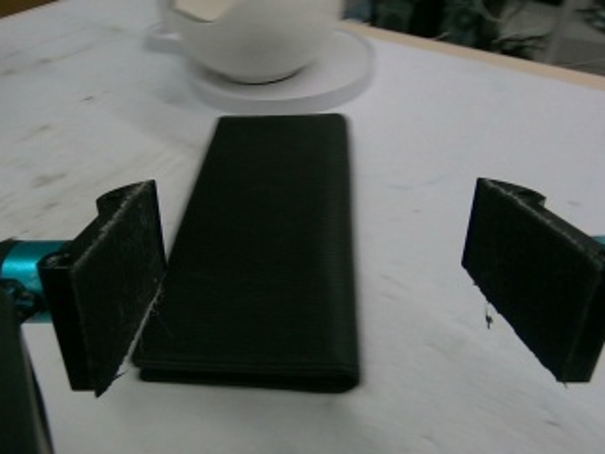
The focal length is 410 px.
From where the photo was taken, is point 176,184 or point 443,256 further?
point 176,184

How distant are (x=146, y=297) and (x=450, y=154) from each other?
235 mm

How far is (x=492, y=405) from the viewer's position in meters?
0.16

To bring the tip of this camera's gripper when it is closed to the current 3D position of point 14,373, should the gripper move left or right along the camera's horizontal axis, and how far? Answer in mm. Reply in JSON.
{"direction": "left", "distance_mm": 40}

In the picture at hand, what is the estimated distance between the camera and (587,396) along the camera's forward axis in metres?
0.16

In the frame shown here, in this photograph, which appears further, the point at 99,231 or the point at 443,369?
the point at 443,369

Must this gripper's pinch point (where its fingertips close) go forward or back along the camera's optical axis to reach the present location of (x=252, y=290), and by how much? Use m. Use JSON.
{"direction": "forward", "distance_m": 0.065}

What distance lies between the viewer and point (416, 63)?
0.38 metres

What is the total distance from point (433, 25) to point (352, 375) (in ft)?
5.44

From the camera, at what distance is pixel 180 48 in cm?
40.5

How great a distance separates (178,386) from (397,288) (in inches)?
4.28

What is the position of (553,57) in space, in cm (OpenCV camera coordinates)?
(92.6, -62.8, 156.1)

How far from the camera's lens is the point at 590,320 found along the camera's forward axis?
7.5cm

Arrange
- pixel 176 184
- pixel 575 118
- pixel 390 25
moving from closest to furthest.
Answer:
pixel 176 184 < pixel 575 118 < pixel 390 25

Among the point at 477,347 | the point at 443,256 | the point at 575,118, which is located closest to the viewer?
the point at 477,347

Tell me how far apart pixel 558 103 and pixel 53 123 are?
0.40m

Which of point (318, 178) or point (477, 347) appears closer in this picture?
point (477, 347)

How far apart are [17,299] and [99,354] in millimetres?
18

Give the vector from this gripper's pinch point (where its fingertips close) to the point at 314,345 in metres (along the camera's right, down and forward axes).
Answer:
(0.002, 0.039, 0.046)

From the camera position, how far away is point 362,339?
182 mm

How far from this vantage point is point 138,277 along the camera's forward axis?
9.2cm

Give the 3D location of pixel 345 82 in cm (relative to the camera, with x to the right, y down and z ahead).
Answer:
(3.3, -11.5, 32.8)

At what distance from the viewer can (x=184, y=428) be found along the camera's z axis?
155 mm

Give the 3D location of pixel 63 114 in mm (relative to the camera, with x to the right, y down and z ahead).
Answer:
(-201, -94, 333)

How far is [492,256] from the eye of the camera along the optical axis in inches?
3.96

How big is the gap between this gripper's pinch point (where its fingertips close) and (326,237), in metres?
0.09

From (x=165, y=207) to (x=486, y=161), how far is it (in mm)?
205
